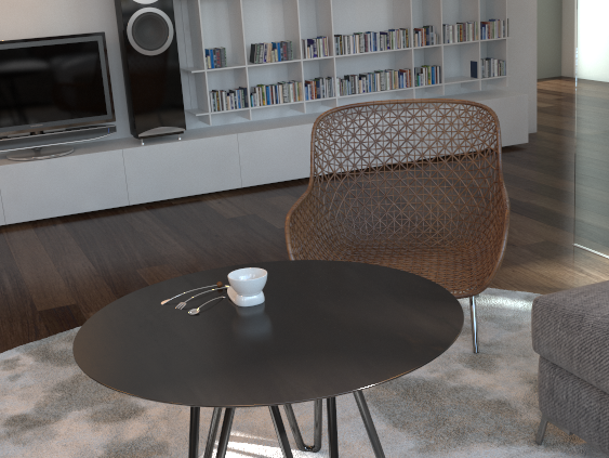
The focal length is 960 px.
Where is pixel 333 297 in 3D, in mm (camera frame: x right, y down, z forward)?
(68, 158, 2210)

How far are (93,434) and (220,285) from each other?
646mm

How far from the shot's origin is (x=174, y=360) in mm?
1919

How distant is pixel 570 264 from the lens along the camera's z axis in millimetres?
3775

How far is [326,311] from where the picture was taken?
2125mm

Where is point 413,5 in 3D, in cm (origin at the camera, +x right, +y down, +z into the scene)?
(68, -138, 593)

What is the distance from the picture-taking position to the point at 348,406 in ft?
8.80

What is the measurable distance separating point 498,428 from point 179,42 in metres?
3.53

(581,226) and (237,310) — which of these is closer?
(237,310)

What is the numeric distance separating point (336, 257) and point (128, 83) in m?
2.17

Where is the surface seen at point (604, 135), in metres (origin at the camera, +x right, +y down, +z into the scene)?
(1.17, -0.36, 3.73)

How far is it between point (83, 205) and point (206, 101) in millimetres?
901

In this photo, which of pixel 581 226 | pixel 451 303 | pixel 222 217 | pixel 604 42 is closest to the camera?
pixel 451 303

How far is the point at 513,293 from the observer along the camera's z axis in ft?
11.4

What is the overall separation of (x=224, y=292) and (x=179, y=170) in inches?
118

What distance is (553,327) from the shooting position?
225 centimetres

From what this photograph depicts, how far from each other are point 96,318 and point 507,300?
1.71m

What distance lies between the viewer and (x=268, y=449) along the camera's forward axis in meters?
2.48

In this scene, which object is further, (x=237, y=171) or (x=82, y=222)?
(x=237, y=171)

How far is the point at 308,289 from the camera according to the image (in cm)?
227

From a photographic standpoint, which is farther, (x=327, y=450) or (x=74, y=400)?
(x=74, y=400)

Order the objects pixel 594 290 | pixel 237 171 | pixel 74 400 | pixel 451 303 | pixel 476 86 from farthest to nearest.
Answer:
pixel 476 86
pixel 237 171
pixel 74 400
pixel 594 290
pixel 451 303

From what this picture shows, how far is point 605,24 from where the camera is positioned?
11.9 feet
